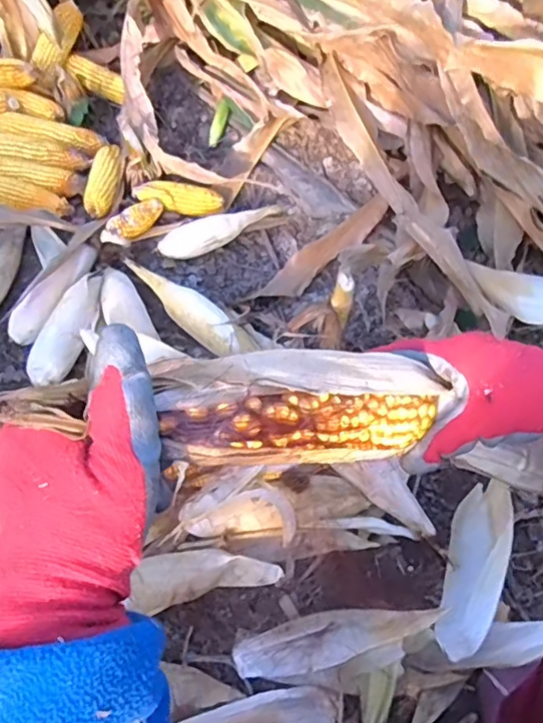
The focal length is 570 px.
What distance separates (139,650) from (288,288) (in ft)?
2.707

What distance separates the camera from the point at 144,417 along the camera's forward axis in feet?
0.791

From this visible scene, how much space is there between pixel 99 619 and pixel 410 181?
937 mm

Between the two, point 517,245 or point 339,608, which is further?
point 517,245

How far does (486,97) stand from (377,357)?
922mm

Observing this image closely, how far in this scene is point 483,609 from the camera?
2.316 feet

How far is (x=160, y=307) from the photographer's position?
0.962 m

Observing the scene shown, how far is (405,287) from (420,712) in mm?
637

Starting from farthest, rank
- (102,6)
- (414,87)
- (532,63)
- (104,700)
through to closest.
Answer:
(102,6)
(414,87)
(532,63)
(104,700)

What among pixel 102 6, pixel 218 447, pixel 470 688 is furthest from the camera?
pixel 102 6

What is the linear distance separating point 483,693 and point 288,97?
1.090m

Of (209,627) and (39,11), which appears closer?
(209,627)

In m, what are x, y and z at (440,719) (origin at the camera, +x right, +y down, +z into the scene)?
(0.203, 0.432, 0.692)

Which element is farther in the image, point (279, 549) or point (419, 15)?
point (419, 15)

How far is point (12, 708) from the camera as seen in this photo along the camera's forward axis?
0.198 m

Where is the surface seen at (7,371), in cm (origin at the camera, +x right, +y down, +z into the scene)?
(-41.9, 1.5, 91.1)

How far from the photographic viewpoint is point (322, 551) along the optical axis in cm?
77.0

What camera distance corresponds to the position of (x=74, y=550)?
22.6cm

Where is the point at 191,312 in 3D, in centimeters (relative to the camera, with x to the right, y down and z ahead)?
(-12.5, -7.6, 90.3)

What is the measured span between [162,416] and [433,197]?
0.823 metres

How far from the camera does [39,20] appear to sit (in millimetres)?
1194

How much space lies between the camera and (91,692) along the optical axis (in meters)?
0.206

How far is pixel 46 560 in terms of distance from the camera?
0.225 m
